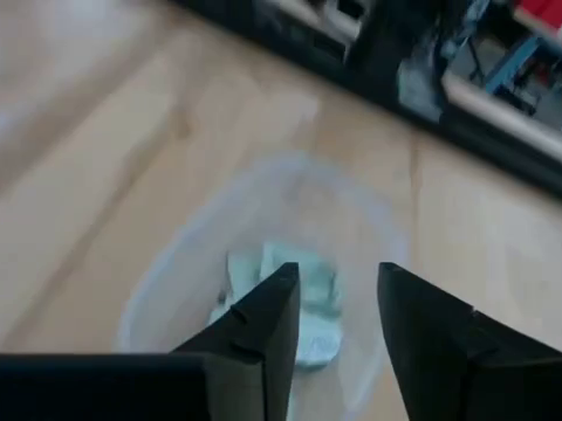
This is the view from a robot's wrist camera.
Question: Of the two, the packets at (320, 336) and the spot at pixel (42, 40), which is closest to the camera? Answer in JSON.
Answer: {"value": "packets at (320, 336)"}

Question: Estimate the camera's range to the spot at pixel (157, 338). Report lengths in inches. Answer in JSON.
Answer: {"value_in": 6.7}

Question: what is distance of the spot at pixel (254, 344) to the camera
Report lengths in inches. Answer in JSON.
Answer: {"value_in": 2.4}

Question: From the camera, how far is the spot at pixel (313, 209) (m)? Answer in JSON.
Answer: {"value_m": 0.257}

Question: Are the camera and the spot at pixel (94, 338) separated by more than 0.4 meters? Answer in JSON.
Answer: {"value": false}

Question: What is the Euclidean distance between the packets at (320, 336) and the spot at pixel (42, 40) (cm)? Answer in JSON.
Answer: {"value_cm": 26.4}

